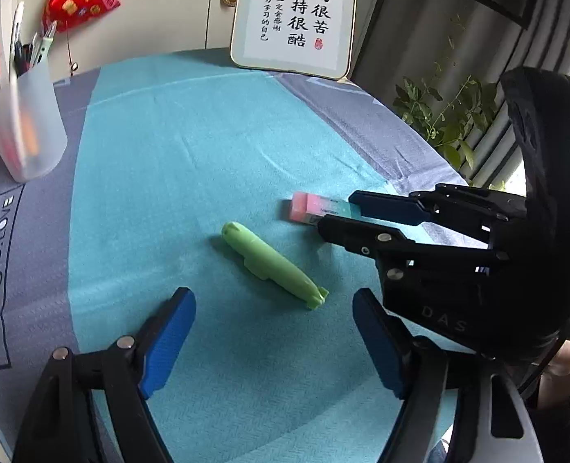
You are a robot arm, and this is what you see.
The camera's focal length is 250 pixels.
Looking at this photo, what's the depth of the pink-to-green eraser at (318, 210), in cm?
16.0 cm
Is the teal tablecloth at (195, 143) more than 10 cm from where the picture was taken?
yes
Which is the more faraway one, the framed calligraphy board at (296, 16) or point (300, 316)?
the framed calligraphy board at (296, 16)
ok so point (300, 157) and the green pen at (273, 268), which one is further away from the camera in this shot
point (300, 157)
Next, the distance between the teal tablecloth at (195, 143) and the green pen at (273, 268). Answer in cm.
13.1 cm
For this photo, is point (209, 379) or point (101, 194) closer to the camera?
point (209, 379)
